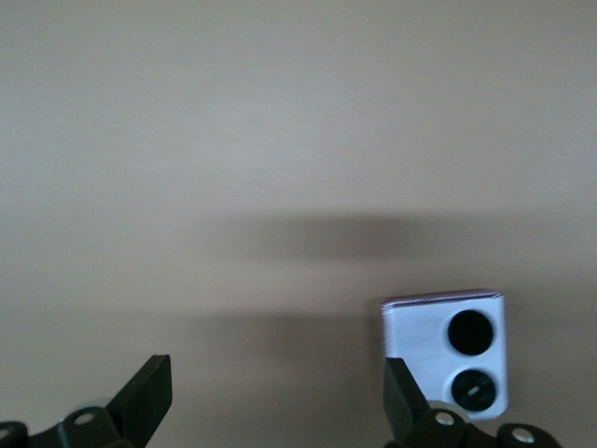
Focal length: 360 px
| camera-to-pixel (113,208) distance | 10 inches |
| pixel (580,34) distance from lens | 8 inches |
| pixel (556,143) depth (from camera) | 9 inches |
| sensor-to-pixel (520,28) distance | 9 inches |
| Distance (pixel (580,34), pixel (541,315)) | 7 inches |
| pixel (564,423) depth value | 10 inches |
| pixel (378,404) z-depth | 10 inches |
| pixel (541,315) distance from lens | 9 inches |
